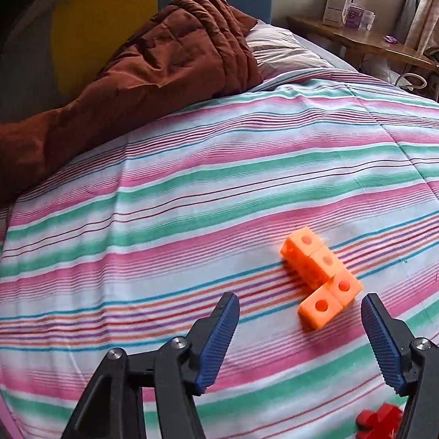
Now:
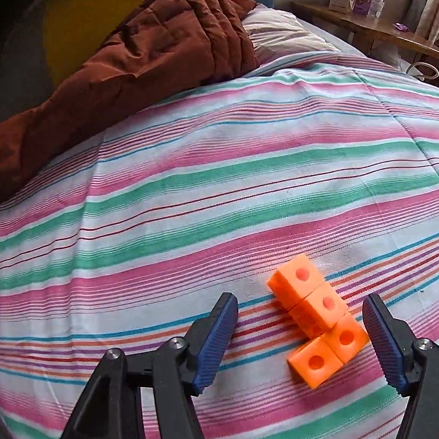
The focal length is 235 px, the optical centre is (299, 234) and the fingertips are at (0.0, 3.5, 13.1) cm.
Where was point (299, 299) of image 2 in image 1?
[305, 256]
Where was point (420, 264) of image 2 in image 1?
[404, 240]
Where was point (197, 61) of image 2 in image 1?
[210, 76]
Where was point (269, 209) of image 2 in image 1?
[280, 197]
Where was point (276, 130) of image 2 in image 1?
[282, 137]
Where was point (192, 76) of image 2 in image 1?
[206, 89]
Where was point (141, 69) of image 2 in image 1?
[163, 80]
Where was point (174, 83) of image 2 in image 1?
[191, 94]
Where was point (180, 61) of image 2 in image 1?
[196, 75]
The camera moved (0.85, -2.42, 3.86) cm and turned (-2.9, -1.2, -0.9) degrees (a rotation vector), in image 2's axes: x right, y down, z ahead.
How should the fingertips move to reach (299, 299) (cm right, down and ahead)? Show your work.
In image 1: (305, 256)
Lens distortion: small
Corrected for the turn = (305, 256) rotated by (2.9, 1.2, 0.9) degrees = (310, 244)
Shift in y = 244 - 299 = -55 px
Pixels from centre = 244 - 234 = 10 px
Depth = (focal length × move down - pixels from centre × move ahead) / shift = (235 × (-2.42) - 10 × 3.86) / (-55) = (-568.7 - 38.6) / (-55) = -607.3 / (-55) = 11.0 cm
Right of the camera = (x - centre x) × depth / focal length = (299 - 299) × 11.0 / 235 = 0.0 cm
Down from the camera = (y - centre y) × depth / focal length = (299 - 234) × 11.0 / 235 = 3.0 cm
Offset = (right, down, depth) - fingertips = (0.0, 3.0, 11.0) - (0.0, 3.5, 13.1) = (0.0, -0.5, -2.1) cm
If I closed now, would that point be between the fingertips? yes
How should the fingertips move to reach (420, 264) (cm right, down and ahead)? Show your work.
In image 1: (404, 240)
Lens distortion: too large to triangulate
Depth ≈ 15.4 cm
Right of the camera ≈ 8.9 cm
Down from the camera ≈ 2.2 cm
Offset = (right, down, depth) - fingertips = (8.9, 2.2, 15.4) - (0.0, 3.5, 13.1) = (8.9, -1.3, 2.3) cm
If I closed now, would that point be between the fingertips? no
